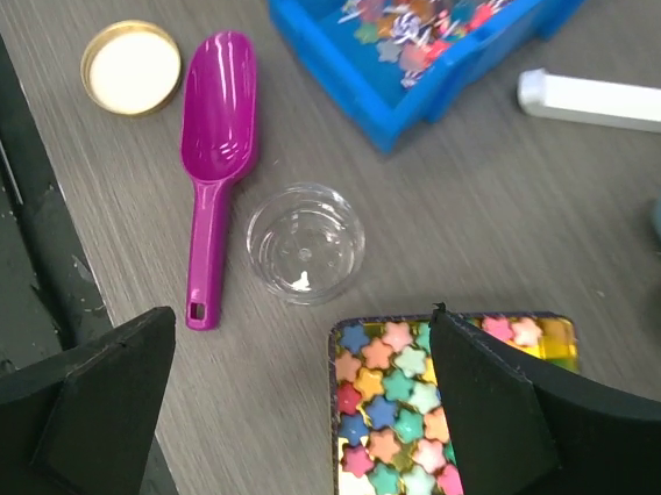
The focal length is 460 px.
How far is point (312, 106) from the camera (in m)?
0.394
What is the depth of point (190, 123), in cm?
35.3
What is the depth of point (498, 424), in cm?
9.5
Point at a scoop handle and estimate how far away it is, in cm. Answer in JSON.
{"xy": [212, 195], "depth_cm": 33.8}
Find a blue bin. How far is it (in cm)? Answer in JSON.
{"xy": [362, 85], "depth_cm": 33.6}
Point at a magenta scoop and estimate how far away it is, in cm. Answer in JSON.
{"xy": [220, 131], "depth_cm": 36.5}
